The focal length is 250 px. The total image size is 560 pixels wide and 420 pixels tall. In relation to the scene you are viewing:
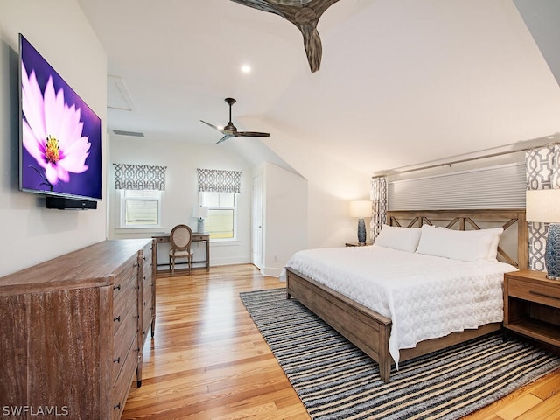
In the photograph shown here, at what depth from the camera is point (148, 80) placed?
293cm

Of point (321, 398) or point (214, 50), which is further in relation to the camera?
point (214, 50)

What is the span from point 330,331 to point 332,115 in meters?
2.72

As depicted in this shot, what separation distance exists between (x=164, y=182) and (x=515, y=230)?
5813mm

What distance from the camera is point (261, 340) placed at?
8.13 ft

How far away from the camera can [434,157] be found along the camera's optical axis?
363cm

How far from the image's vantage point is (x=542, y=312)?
2.45 metres

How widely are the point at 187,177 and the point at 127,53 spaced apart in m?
3.28

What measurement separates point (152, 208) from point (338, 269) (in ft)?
14.5

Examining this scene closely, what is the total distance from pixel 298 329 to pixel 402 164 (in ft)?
10.3

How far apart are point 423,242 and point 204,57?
3.38 metres

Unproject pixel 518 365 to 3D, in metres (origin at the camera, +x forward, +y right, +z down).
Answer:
(2.02, 1.92, 1.25)

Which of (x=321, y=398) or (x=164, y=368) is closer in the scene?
(x=321, y=398)

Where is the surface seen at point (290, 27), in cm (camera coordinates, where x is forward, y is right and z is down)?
(206, 8, -150)

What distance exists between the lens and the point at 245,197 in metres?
6.04

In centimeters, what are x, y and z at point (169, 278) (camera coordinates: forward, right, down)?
(471, -208, 129)

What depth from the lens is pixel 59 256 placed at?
5.18ft

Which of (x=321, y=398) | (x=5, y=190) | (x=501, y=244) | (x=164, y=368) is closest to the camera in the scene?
(x=5, y=190)

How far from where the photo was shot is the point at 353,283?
226cm

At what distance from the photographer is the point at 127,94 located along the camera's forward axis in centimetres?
328

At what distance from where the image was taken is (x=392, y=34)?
203 centimetres

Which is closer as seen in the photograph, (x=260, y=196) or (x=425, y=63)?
(x=425, y=63)

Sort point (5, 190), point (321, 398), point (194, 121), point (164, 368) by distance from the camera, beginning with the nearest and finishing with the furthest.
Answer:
point (5, 190) → point (321, 398) → point (164, 368) → point (194, 121)
